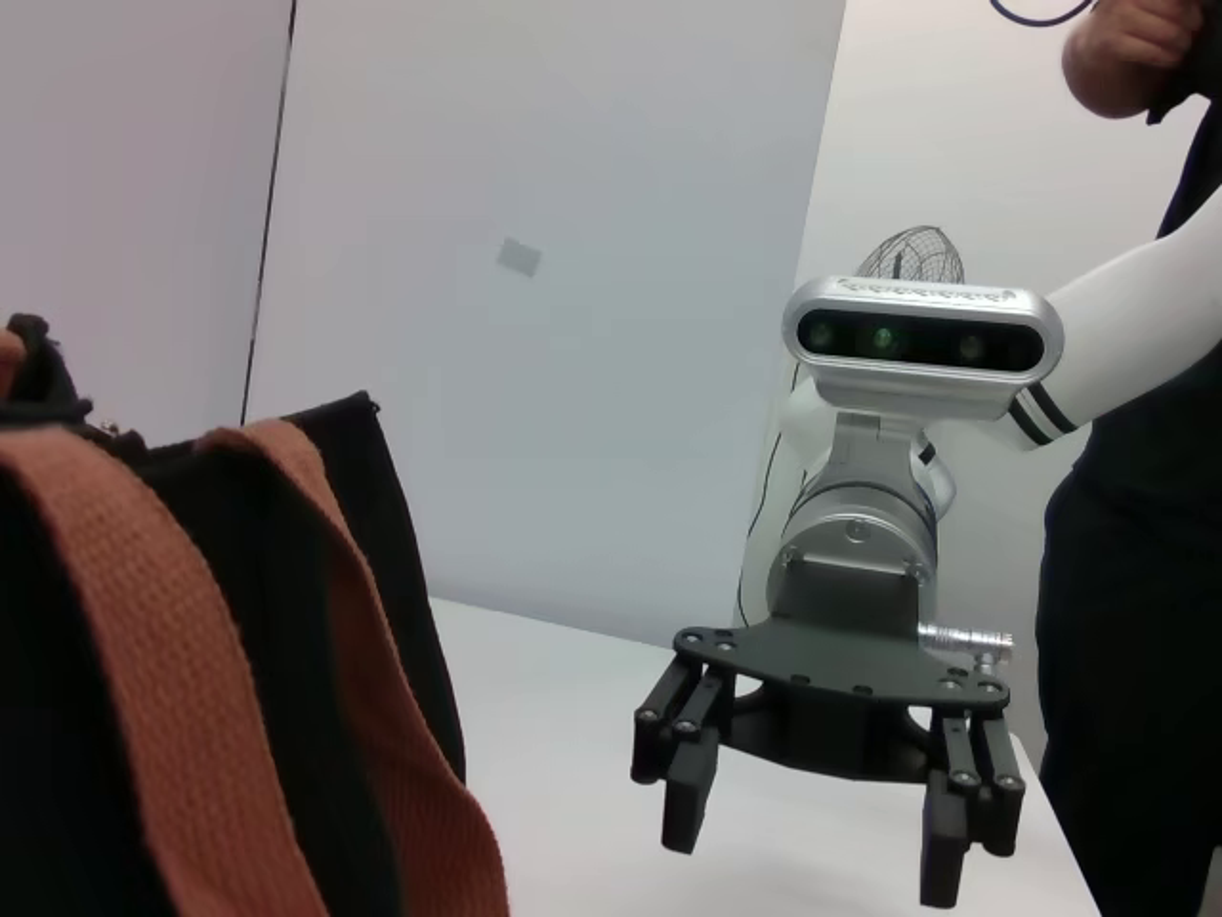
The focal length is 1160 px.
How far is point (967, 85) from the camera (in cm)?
185.5
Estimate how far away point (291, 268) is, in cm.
89.8
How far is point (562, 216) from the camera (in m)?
0.866
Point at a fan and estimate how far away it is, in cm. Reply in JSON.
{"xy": [919, 253], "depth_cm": 189.3}
